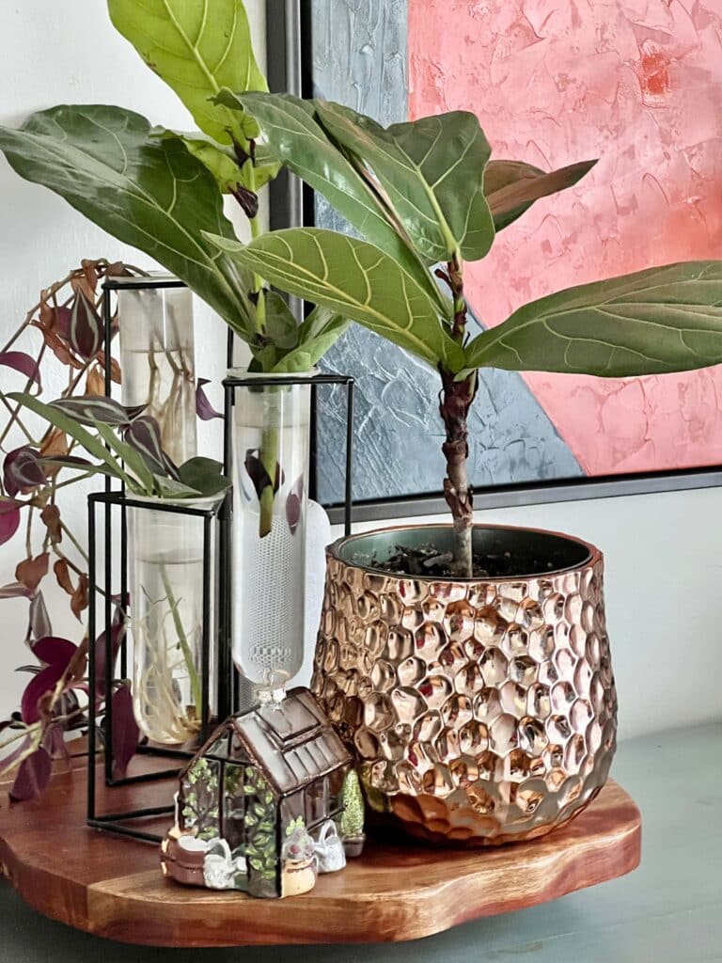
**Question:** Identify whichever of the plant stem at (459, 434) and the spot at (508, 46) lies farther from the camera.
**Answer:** spot at (508, 46)

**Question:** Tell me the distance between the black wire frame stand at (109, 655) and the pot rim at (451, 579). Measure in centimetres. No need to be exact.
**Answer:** 20

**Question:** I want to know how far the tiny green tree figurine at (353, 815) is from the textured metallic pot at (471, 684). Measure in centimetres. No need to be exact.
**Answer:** 9

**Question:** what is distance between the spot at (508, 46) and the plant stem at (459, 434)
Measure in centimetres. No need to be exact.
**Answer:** 35

